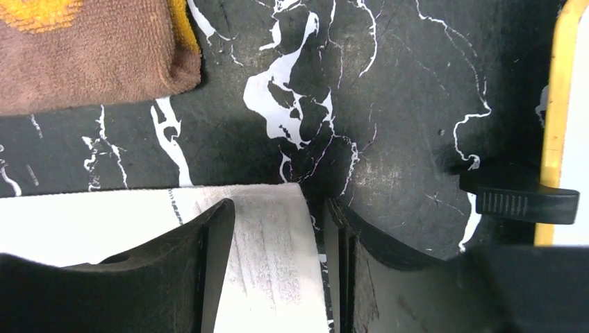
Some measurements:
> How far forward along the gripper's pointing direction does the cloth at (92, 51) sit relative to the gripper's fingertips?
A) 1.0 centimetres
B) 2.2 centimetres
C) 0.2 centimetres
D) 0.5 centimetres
B
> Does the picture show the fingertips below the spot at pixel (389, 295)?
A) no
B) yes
A
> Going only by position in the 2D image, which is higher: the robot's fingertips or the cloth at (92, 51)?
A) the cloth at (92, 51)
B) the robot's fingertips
A
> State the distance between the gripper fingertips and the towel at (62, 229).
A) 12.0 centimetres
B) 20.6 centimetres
A
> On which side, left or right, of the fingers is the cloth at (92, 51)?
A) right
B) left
B
